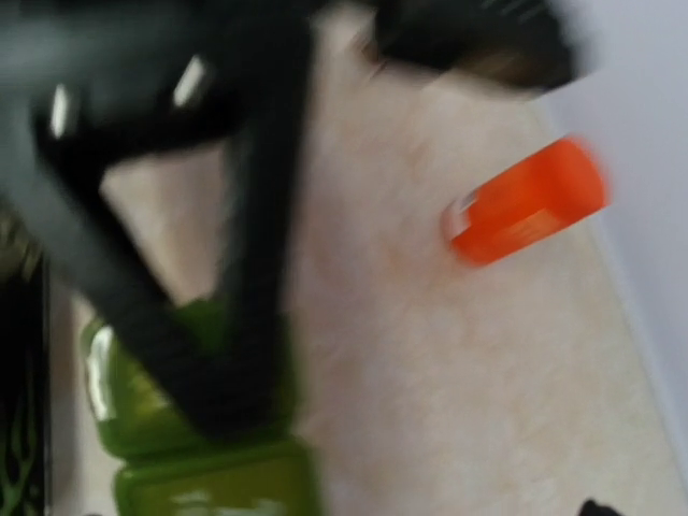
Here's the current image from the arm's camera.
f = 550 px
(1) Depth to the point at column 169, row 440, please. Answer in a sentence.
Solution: The camera is 10.1 cm from the point at column 169, row 440.
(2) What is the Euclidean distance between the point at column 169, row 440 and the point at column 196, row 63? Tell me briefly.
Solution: Straight line: 7.0 cm.
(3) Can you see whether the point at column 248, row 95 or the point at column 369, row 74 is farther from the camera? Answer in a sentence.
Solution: The point at column 369, row 74 is further away.
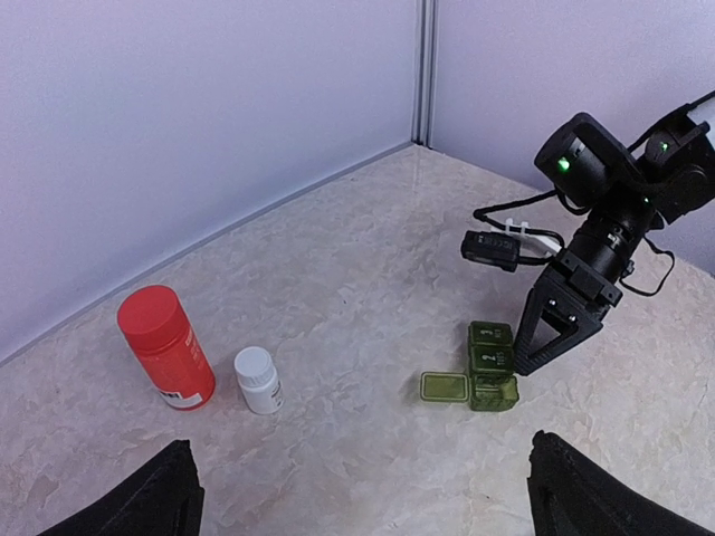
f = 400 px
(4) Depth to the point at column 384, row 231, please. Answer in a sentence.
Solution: The camera is 52.0 cm from the point at column 384, row 231.
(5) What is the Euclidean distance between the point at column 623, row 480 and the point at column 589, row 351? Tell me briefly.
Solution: Straight line: 14.5 cm.
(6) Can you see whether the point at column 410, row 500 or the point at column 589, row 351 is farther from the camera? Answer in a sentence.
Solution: The point at column 589, row 351 is further away.
